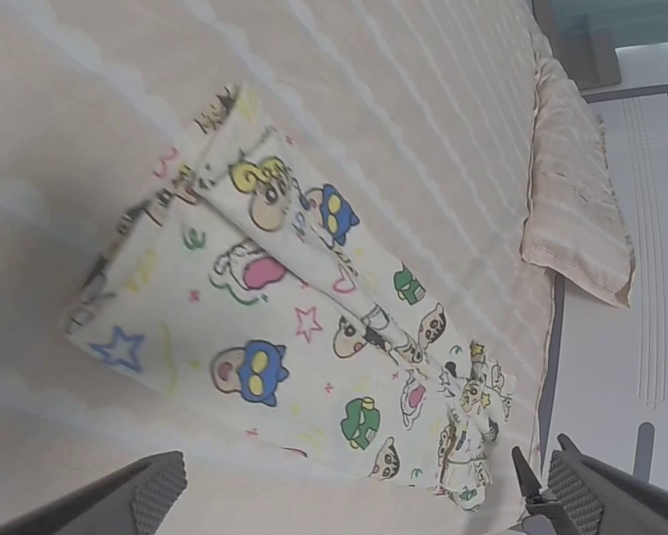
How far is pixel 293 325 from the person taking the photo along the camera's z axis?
255 millimetres

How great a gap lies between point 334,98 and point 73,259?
0.744ft

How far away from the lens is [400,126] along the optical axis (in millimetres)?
377

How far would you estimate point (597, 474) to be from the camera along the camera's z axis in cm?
6.9

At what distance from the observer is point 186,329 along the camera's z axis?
20.3 cm

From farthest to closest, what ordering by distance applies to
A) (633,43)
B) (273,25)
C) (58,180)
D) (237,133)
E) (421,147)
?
(633,43) > (421,147) > (273,25) > (237,133) > (58,180)

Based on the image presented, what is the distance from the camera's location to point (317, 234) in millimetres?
267

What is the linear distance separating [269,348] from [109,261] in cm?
11.0

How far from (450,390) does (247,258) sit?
0.903ft

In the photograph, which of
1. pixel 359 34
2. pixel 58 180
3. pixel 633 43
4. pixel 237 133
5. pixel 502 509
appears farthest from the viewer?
pixel 633 43

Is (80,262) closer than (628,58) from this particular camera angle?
Yes

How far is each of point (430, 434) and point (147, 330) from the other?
32.4 centimetres

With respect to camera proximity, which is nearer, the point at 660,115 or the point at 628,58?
the point at 660,115

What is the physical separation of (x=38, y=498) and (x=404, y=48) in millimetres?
479

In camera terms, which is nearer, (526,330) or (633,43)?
(526,330)

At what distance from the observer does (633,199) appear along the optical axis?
96.7 cm

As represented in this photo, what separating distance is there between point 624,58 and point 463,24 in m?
1.292

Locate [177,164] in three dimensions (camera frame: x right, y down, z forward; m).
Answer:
(-0.086, -0.056, 0.202)

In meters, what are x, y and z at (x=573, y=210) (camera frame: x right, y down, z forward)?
(0.523, -0.128, 0.756)

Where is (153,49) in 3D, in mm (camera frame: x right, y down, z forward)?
(-101, -119, 187)

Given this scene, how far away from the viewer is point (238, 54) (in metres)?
0.231

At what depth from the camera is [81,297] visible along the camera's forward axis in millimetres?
162

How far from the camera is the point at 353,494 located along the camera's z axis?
310 millimetres
